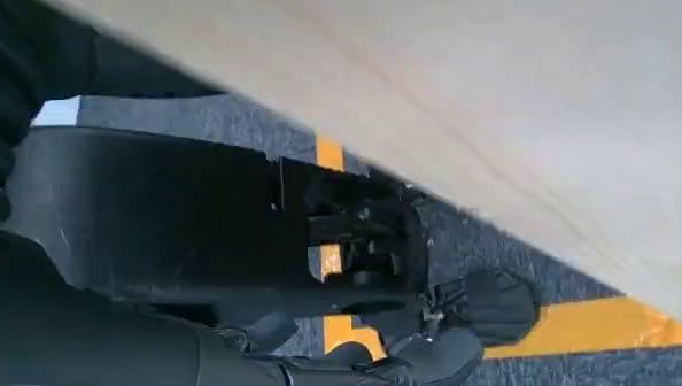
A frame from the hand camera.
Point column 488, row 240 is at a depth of 0.58 m.
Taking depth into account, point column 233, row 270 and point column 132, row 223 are 0.05 m apart.
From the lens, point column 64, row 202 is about 0.22 m away.
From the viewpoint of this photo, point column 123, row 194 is 0.23 m away.
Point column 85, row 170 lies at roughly 0.23 m from the camera.
